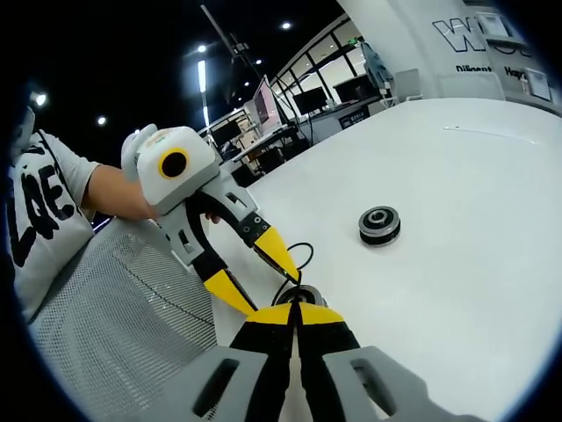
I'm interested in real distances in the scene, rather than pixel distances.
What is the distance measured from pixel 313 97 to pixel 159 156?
9.439 ft

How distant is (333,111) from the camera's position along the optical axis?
2.03 metres

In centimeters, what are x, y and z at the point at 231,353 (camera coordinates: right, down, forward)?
(-2.1, 5.0, 5.0)

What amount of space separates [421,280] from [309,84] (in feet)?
16.16

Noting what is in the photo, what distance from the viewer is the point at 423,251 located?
0.13m

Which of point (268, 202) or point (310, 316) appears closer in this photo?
point (310, 316)

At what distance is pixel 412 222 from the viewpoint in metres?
0.16

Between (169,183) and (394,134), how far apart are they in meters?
0.48

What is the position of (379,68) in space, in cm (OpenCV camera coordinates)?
(111.3, -181.3, 153.7)

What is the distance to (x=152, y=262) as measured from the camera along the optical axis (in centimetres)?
23.0

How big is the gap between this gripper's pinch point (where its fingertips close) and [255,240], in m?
0.06

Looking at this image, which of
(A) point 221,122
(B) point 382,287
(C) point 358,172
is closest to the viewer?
(B) point 382,287

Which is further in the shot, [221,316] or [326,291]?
[221,316]

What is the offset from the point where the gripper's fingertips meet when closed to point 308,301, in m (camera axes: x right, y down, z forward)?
(0.011, 0.003, 0.004)

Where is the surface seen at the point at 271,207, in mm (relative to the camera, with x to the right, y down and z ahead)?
(-35, -17, 368)

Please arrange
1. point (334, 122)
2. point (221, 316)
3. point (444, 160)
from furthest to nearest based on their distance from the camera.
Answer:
point (334, 122) → point (444, 160) → point (221, 316)

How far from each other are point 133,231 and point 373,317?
0.35 m

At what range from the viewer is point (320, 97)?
2.39 meters

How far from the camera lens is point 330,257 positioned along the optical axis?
7.20 inches

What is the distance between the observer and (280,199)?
0.38 m

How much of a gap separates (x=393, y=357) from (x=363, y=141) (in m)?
0.49

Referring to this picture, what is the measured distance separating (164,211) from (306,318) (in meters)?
0.15

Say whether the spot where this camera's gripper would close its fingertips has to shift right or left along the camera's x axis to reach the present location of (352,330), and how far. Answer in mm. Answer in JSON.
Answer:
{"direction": "right", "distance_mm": 41}

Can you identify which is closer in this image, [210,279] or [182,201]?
[210,279]

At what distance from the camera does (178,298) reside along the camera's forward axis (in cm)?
21.8

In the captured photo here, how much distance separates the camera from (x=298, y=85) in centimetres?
391.5

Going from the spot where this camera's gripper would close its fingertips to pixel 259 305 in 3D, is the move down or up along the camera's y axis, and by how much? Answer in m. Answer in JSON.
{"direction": "down", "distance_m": 0.030}
